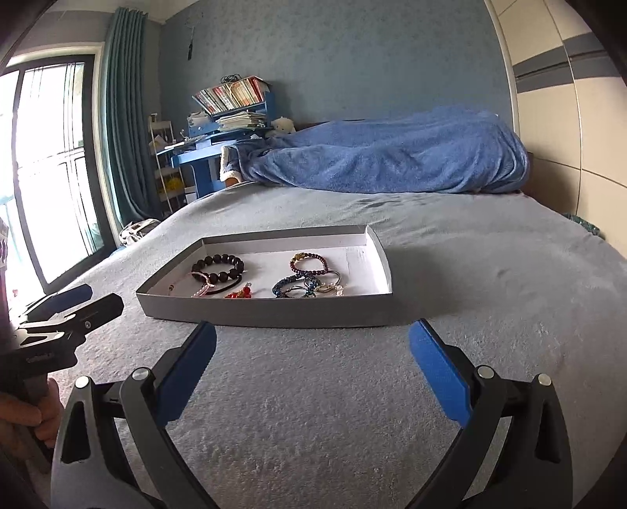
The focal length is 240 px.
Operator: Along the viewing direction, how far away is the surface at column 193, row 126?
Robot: around 163.9 centimetres
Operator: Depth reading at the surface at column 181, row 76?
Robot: around 158.7 centimetres
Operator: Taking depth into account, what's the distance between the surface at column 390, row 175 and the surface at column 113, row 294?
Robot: around 92.3 centimetres
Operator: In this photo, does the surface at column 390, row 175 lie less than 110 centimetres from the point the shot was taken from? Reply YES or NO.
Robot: YES
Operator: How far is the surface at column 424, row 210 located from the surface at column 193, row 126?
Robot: around 194.1 centimetres
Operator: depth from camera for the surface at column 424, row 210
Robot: around 55.0 centimetres
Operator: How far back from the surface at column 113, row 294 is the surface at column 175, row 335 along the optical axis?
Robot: around 8.7 centimetres
